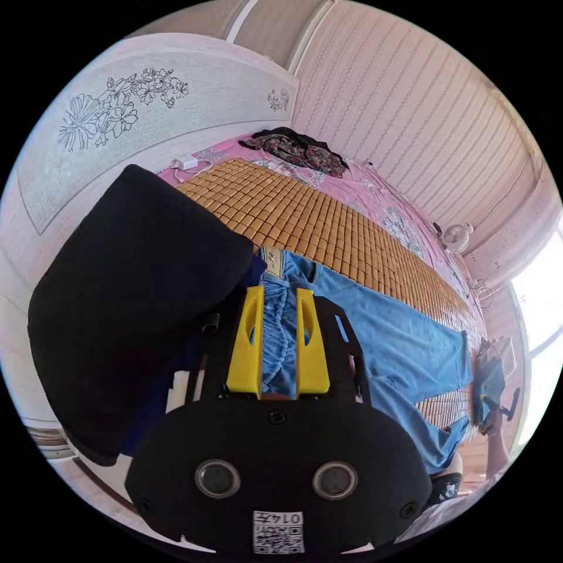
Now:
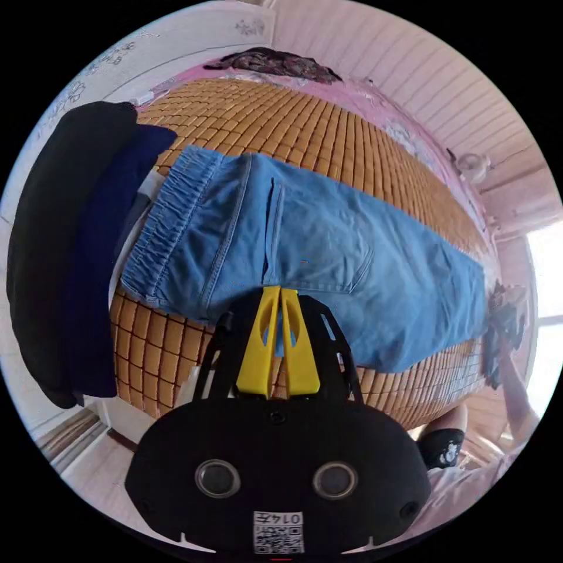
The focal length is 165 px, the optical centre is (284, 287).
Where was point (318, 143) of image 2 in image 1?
[339, 259]
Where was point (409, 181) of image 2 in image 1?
[402, 280]
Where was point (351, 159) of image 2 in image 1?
[362, 272]
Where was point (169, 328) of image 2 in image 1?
hidden
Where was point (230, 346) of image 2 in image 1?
on the gripper
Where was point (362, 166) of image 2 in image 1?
[370, 277]
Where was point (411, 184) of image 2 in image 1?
[404, 283]
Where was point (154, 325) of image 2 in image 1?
hidden
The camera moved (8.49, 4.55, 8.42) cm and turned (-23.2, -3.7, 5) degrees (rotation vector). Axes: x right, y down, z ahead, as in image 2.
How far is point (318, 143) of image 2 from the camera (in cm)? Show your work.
Same point in image 1: (339, 259)
Lens distortion: too large to triangulate
Depth ≈ 24.6 cm
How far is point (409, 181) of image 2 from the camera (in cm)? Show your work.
Same point in image 1: (402, 280)
Lens distortion: too large to triangulate
Depth ≈ 30.7 cm
